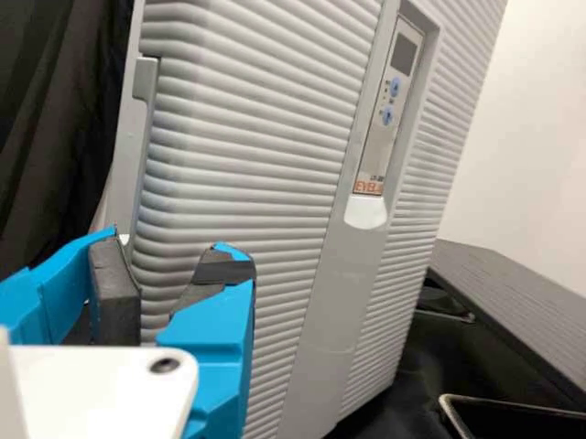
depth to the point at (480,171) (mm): 870
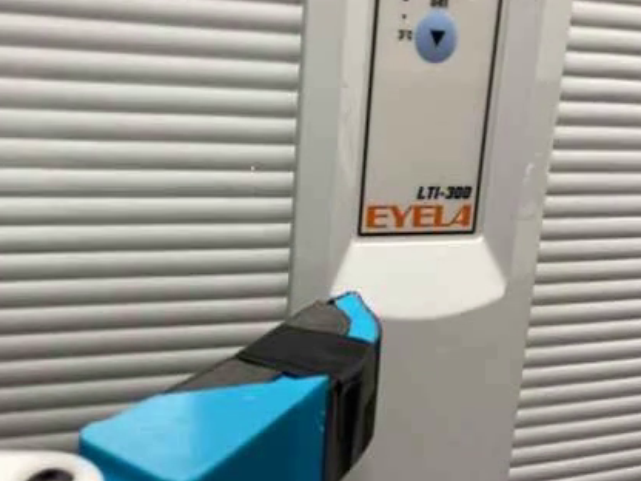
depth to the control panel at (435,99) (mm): 208
